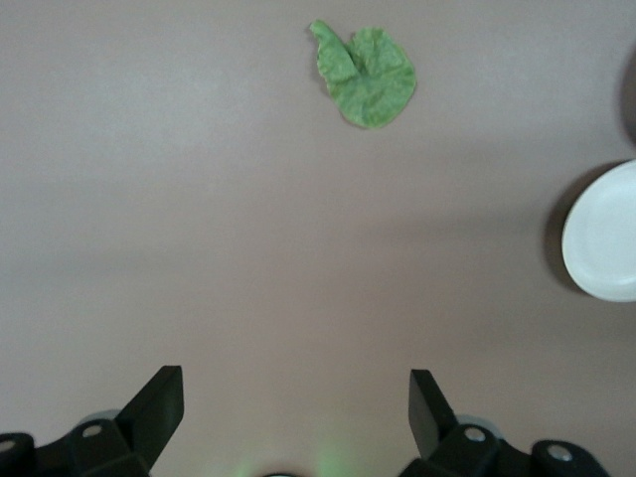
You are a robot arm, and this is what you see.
Vertical misalignment, gripper frame, to the leaf: how much and which way in cm? Use signs: + is up.
+24.7
What lateral offset do the fingertips have to make up to be aligned with the leaf in cm? Use signs: + is right.
+6.8
How far in front of the end effector tip, along its axis, is the leaf in cm?
33.8
